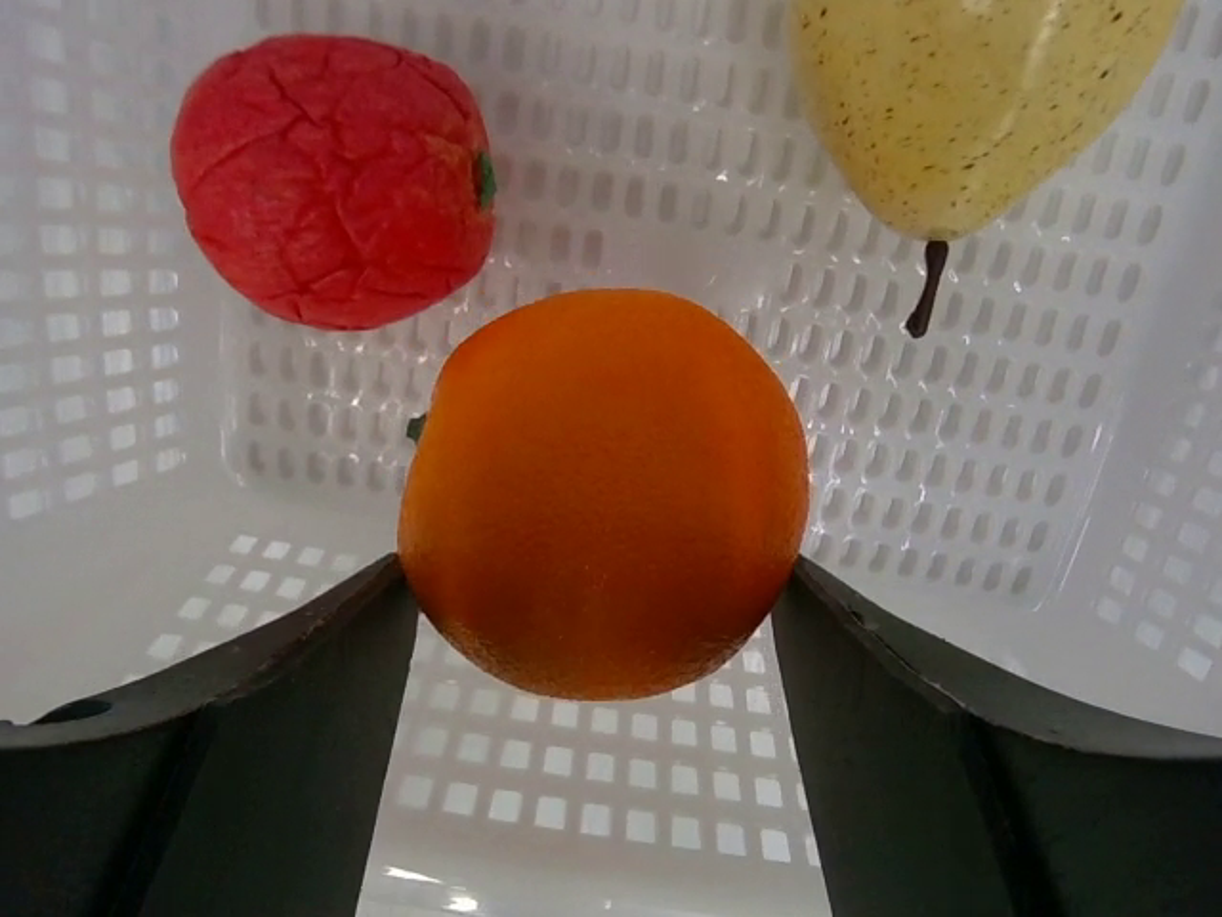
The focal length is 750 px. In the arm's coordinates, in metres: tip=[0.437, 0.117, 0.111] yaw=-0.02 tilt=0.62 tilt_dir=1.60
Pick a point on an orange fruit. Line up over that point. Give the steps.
Orange fruit: at (608, 491)
Where the gripper would land: (592, 566)
Gap right in the image ≈ 0.003 m
Gap up in the image ≈ 0.024 m
Image right, in the arm's axes = (cos(yaw), sin(yaw)) = (cos(-0.02), sin(-0.02)) = (1.000, -0.020)
Image up, in the arm's axes = (-sin(yaw), cos(yaw)) = (0.020, 1.000)
Move = gap right × image right + gap up × image up = 0.003 × (1.000, -0.020) + 0.024 × (0.020, 1.000) = (0.003, 0.024) m
Goal = tip + move = (0.437, 0.117) + (0.003, 0.024) = (0.440, 0.141) m
Length of the move = √(0.003² + 0.024²) = 0.024 m
Lined up already (within 0.02 m)? 0.024 ≥ 0.02, so no
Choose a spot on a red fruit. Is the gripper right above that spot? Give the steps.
Red fruit: at (329, 157)
Where the gripper would land: (592, 566)
Gap right in the image ≈ -0.054 m
Gap up in the image ≈ 0.078 m
Image right, in the arm's axes = (cos(yaw), sin(yaw)) = (cos(-0.02), sin(-0.02)) = (1.000, -0.020)
Image up, in the arm's axes = (-sin(yaw), cos(yaw)) = (0.020, 1.000)
Move = gap right × image right + gap up × image up = -0.054 × (1.000, -0.020) + 0.078 × (0.020, 1.000) = (-0.052, 0.079) m
Goal = tip + move = (0.437, 0.117) + (-0.052, 0.079) = (0.385, 0.196) m
Length of the move = √((-0.052)² + 0.079²) = 0.095 m
Lined up (within 0.02 m)? 0.095 ≥ 0.02, so no
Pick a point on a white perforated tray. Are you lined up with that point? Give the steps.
White perforated tray: at (210, 453)
Where the gripper would land: (592, 566)
Gap right in the image ≈ -0.125 m
Gap up in the image ≈ -0.001 m
Image right, in the arm's axes = (cos(yaw), sin(yaw)) = (cos(-0.02), sin(-0.02)) = (1.000, -0.020)
Image up, in the arm's axes = (-sin(yaw), cos(yaw)) = (0.020, 1.000)
Move = gap right × image right + gap up × image up = -0.125 × (1.000, -0.020) + (-0.001) × (0.020, 1.000) = (-0.125, 0.002) m
Goal = tip + move = (0.437, 0.117) + (-0.125, 0.002) = (0.312, 0.119) m
Length of the move = √((-0.125)² + 0.002²) = 0.125 m
Lined up (within 0.02 m)? 0.125 ≥ 0.02, so no
